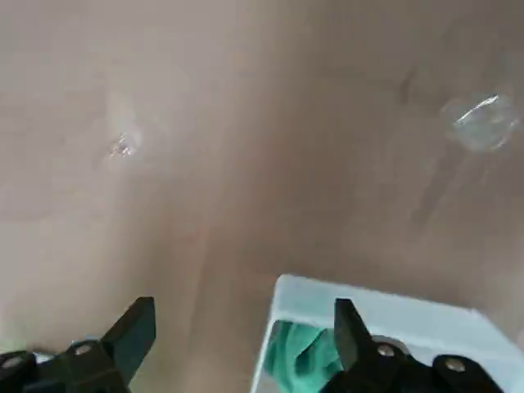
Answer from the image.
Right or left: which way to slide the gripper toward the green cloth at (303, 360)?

I'd say right.

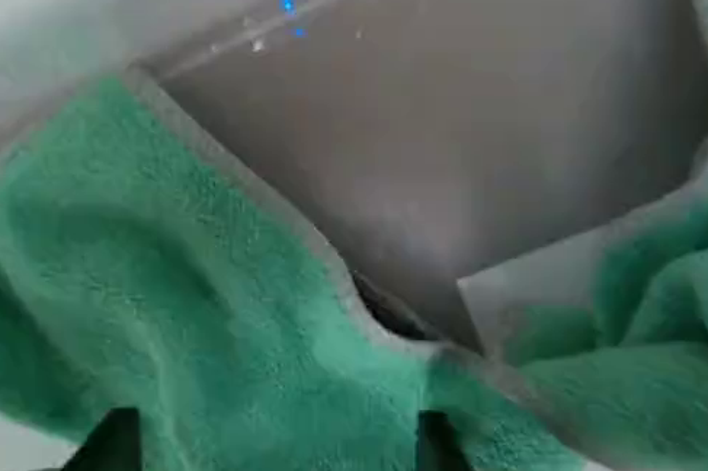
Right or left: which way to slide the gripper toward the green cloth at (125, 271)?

I'd say left.

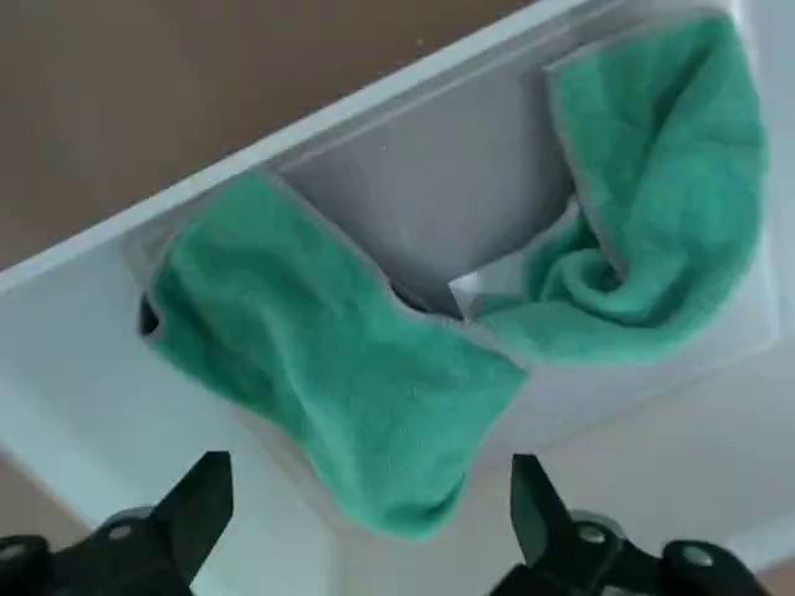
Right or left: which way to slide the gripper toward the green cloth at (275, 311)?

I'd say left.

